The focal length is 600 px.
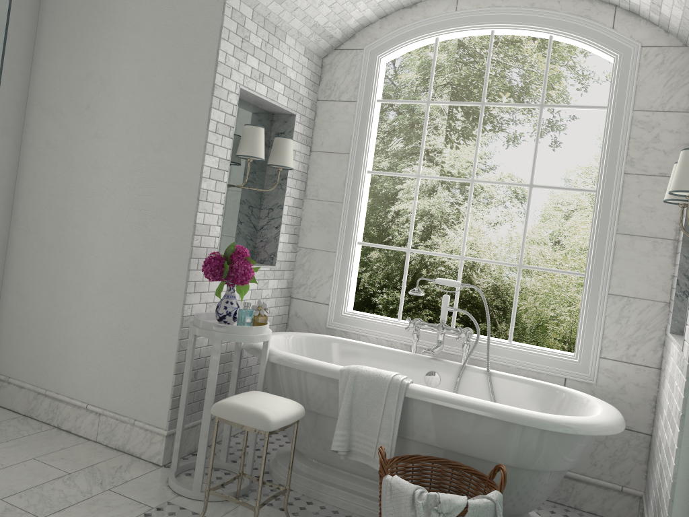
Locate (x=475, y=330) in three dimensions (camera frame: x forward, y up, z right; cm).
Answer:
(897, -147, 197)

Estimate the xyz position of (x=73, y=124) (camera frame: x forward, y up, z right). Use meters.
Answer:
(3.86, 0.71, -1.76)

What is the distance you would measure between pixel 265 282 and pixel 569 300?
225 inches

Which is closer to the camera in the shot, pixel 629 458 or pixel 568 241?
pixel 629 458

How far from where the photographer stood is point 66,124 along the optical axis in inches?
153

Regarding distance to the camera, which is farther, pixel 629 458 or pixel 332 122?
pixel 332 122

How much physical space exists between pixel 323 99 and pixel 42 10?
6.57ft

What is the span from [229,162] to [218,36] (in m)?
0.73

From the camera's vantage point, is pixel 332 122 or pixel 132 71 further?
pixel 332 122

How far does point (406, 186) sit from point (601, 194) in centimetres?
597

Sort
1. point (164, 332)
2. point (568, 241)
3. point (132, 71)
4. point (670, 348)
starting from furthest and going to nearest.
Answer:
point (568, 241) > point (132, 71) > point (164, 332) > point (670, 348)

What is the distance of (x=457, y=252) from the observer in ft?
30.0

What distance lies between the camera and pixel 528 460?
9.15ft

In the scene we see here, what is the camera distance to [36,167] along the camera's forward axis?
13.1 ft

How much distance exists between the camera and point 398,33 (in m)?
4.25

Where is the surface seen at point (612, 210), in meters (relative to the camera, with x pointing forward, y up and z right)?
(3.60, 0.14, 1.62)

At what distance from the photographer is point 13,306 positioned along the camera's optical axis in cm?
399

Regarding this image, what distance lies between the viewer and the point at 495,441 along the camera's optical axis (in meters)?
2.82

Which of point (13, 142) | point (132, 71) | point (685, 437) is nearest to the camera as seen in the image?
point (685, 437)

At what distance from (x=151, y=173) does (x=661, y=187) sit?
9.88 ft

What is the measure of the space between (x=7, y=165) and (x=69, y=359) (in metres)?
1.38

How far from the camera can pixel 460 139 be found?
923 cm

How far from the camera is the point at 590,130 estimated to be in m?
8.45
